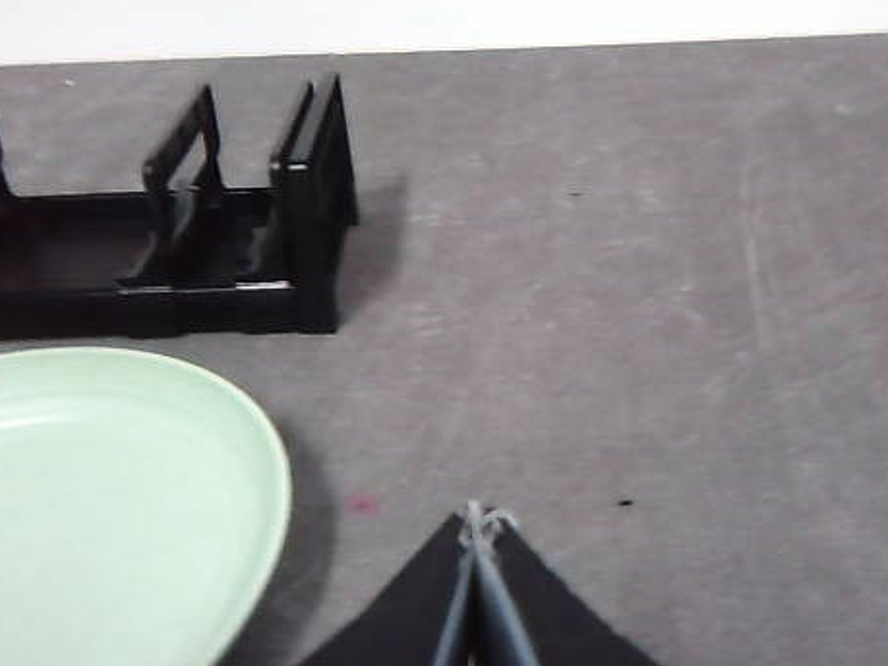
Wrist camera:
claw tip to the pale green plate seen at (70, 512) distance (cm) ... 21.7
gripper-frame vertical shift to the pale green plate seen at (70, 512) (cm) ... 8.2 down
